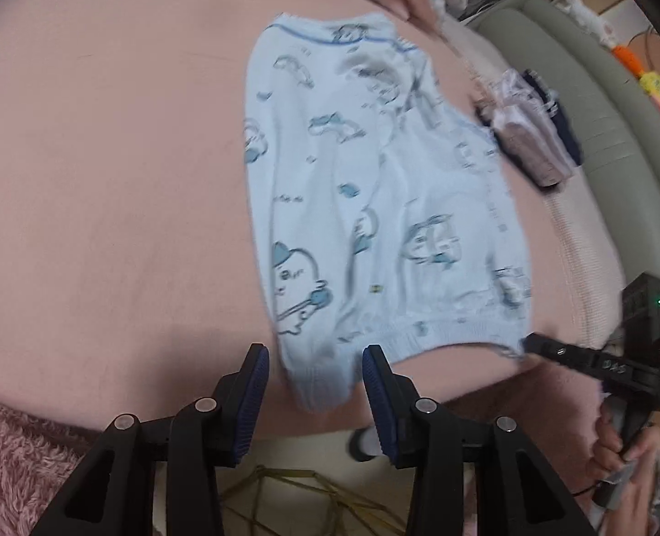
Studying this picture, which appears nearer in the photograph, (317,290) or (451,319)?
(317,290)

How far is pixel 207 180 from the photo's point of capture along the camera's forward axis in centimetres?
14.4

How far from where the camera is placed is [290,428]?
0.126 m

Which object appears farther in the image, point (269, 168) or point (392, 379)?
point (269, 168)

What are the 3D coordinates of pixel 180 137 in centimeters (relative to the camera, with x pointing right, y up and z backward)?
(-9.0, 8.1, -14.3)

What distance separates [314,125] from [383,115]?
8.3 centimetres

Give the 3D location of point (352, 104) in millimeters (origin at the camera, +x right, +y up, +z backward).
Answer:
(22, 142, -218)

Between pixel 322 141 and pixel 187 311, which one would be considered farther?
pixel 322 141

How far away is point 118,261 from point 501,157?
521 millimetres

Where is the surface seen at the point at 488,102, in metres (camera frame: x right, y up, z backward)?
(0.301, 0.311, -0.406)

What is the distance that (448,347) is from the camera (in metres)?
0.191

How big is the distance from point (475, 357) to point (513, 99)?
0.428m

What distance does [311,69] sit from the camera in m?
0.211

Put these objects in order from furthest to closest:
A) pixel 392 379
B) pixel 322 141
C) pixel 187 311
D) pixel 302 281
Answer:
pixel 322 141 → pixel 302 281 → pixel 187 311 → pixel 392 379

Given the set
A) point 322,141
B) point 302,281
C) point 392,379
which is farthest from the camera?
point 322,141

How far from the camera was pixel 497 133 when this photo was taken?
0.383 m

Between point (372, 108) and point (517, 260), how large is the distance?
0.760ft

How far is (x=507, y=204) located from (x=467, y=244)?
6.13 inches

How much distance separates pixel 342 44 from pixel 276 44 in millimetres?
75

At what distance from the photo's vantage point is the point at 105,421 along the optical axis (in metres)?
0.084

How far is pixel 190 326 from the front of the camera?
11.9cm

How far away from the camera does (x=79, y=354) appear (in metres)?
0.087

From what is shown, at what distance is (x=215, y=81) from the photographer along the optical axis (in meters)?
0.168
